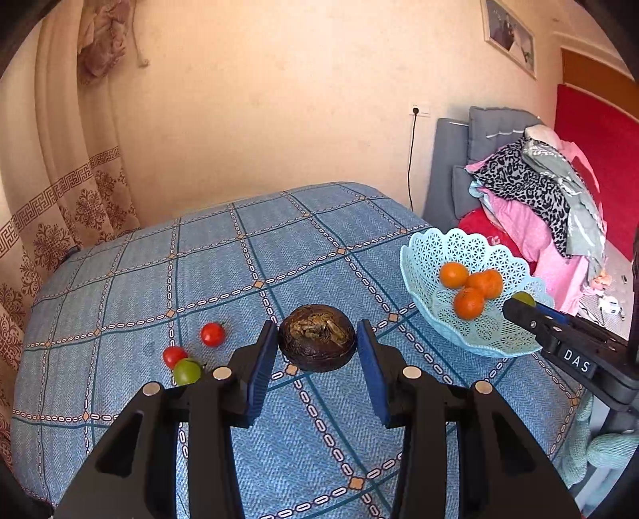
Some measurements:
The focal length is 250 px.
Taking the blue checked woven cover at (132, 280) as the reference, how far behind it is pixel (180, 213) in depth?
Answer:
70.8 cm
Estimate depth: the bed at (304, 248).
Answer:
36.8 cm
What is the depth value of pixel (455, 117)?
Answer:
121.6 cm
